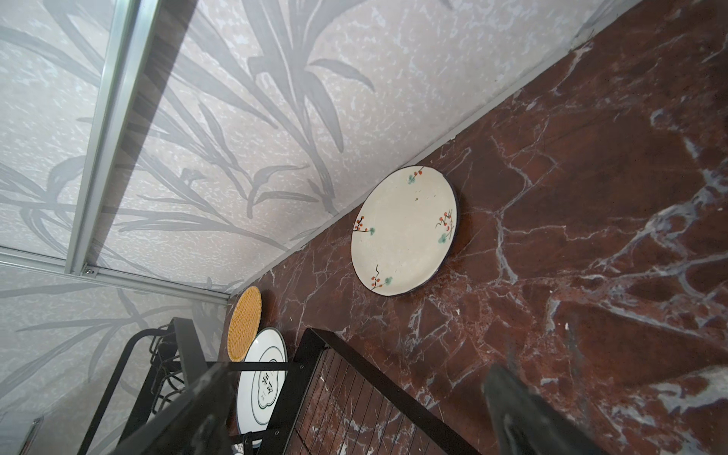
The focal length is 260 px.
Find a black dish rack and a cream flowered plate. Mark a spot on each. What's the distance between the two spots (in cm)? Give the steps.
Black dish rack: at (342, 411), depth: about 38.4 cm
Cream flowered plate: at (405, 223), depth: about 40.5 cm
Difference in the image plane: about 28.2 cm
Depth difference = 40.5 - 38.4 = 2.1 cm
Total distance = sqrt(difference in the image plane^2 + depth difference^2) = sqrt(28.2^2 + 2.1^2) = 28.3 cm
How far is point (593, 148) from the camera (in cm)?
26.7
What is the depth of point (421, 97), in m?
0.39
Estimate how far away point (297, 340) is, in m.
0.52
